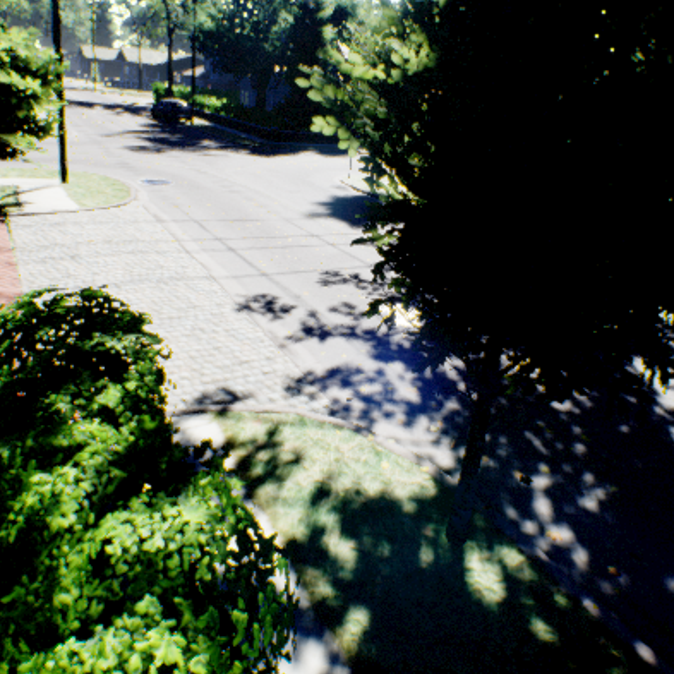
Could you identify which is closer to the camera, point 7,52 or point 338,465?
point 338,465

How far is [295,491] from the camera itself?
5.63 meters

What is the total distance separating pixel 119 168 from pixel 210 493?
2087 cm

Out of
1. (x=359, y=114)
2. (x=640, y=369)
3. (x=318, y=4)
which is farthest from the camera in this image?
(x=318, y=4)

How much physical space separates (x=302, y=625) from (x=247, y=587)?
201cm

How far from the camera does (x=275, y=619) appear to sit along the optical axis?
259 cm

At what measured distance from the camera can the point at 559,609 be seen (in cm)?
469

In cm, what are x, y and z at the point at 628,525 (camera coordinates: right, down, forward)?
(298, 189, 581)

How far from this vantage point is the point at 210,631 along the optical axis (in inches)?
92.3

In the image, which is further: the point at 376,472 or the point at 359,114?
the point at 376,472

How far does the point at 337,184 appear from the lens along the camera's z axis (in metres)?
22.9

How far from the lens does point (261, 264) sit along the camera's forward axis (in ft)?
39.7

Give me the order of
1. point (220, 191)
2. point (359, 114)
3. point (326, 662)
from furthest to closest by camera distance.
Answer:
point (220, 191) → point (326, 662) → point (359, 114)

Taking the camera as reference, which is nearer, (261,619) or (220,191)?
(261,619)

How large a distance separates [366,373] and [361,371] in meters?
0.08

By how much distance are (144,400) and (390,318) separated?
188 centimetres

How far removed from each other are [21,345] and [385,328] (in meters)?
5.96

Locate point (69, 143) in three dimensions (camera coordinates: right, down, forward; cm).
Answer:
(-1285, -938, 2577)

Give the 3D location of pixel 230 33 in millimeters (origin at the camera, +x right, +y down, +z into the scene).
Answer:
(-7880, -22487, 38280)

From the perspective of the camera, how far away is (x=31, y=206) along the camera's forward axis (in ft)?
46.9

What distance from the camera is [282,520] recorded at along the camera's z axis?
527 centimetres

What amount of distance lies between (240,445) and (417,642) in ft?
8.86

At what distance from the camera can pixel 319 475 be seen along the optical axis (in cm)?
587
